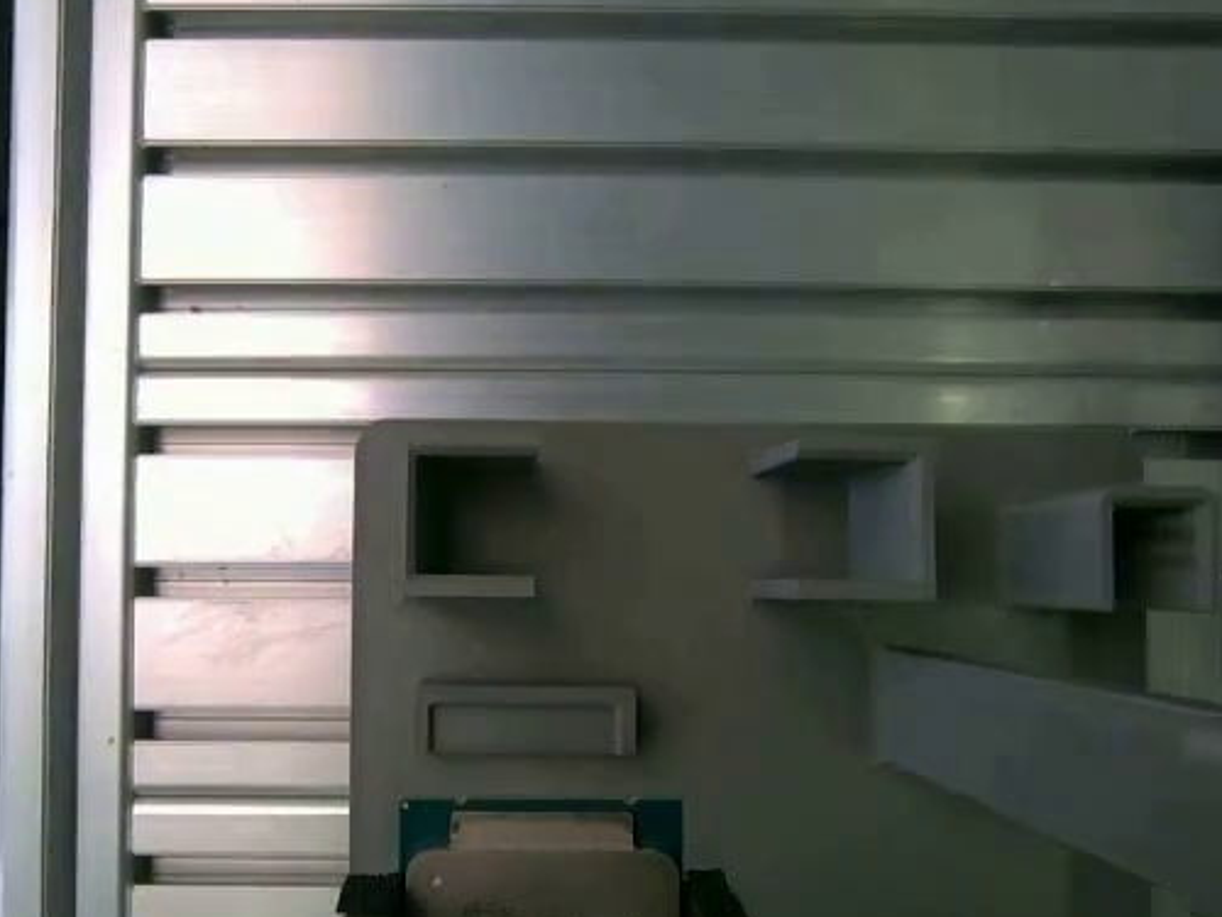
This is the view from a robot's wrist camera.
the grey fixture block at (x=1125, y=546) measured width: 3 centimeters
